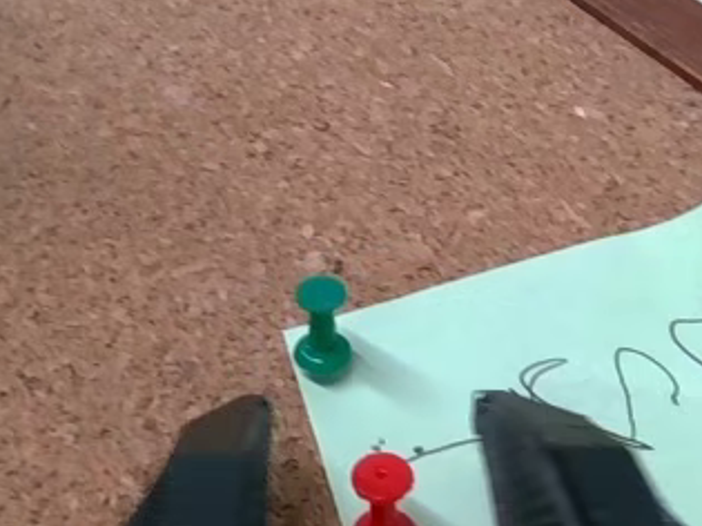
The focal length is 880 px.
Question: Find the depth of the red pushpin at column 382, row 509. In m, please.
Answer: ~0.098 metres

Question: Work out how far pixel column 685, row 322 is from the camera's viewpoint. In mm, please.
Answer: ~128 millimetres

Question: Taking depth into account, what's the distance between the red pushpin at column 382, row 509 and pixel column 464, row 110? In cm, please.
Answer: ~8.9 centimetres

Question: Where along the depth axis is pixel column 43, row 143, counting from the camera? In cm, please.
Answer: ~16.2 centimetres

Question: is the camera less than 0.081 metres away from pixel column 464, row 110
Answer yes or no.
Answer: No

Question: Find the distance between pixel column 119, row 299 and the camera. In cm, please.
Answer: ~13.3 centimetres

